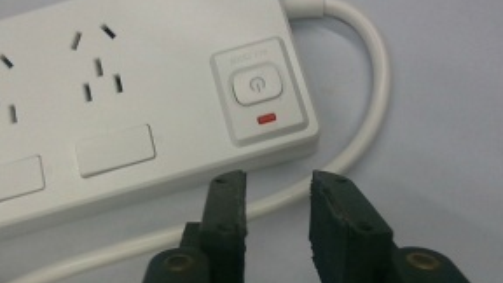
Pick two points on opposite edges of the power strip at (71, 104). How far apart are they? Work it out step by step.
Physical size ≈ 8.7 cm
Edge pixels: (46, 9), (100, 208)
Size in the image = √((100 - 46)² + (208 - 9)²) = 206 px
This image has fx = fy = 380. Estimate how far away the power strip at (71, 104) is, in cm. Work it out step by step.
Distance from the camera = focal length · physical size / size in the image = 380 · 8.7 / 206 = 16.0 cm
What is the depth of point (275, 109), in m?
0.141
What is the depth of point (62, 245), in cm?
16.6
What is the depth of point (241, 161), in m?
0.144
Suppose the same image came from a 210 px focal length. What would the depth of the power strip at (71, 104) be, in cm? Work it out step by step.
Distance from the camera = focal length · physical size / size in the image = 210 · 8.7 / 206 = 8.9 cm
